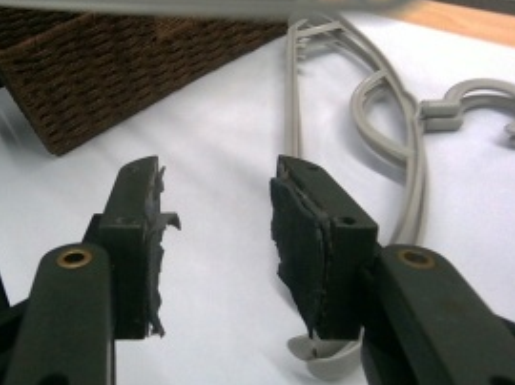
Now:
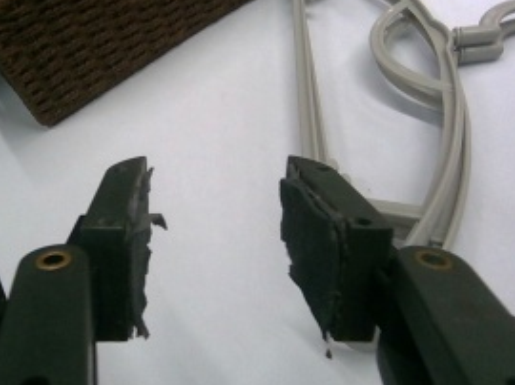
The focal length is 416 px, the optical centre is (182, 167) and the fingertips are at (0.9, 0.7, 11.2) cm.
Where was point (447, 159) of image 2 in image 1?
[407, 214]
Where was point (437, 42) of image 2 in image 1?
[407, 111]
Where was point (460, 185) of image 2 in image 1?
[416, 239]
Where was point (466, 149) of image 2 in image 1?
[423, 207]
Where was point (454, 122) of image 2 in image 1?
[415, 184]
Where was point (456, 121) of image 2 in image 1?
[417, 183]
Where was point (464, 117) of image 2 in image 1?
[424, 180]
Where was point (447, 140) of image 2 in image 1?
[408, 198]
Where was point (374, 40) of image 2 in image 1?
[355, 103]
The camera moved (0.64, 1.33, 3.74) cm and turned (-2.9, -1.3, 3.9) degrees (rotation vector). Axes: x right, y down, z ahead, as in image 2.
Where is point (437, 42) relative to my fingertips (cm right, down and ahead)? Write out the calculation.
Same point in image 1: (407, 111)
Lens distortion: small
Corrected for the turn = (407, 111) rotated by (2.9, 1.3, -3.9) degrees = (416, 73)
Disparity in y = 73 - 42 = 31 px
Pixels from centre = 73 - 167 = -94 px
Depth = (focal length × move down - pixels from centre × move ahead) / disparity = (416 × 1.33 - (-94) × 3.74) / 31 = (553.28 - (-351.56)) / 31 = 904.84 / 31 = 29.2 cm
Right of the camera ≈ 18.1 cm
Down from the camera ≈ -8.8 cm
From the fingertips = (right, down, depth) - fingertips = (18.1, -8.8, 29.2) - (0.9, 0.7, 11.2) = (17.2, -9.5, 18.0) cm
Between the fingers? no
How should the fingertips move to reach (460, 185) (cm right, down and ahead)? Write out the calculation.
Same point in image 1: (416, 239)
Lens distortion: small
Corrected for the turn = (416, 239) rotated by (2.9, 1.3, -3.9) degrees = (431, 202)
Disparity in x = 431 - 460 = -29 px
Pixels from centre = 431 - 182 = 249 px
Depth = (focal length × move right - pixels from centre × move ahead) / disparity = (416 × 0.64 - 249 × 3.74) / (-29) = (266.24 - 931.26) / (-29) = -665.02 / (-29) = 22.9 cm
Right of the camera ≈ 15.5 cm
Down from the camera ≈ 1.0 cm
From the fingertips = (right, down, depth) - fingertips = (15.5, 1.0, 22.9) - (0.9, 0.7, 11.2) = (14.6, 0.3, 11.7) cm
Between the fingers? no
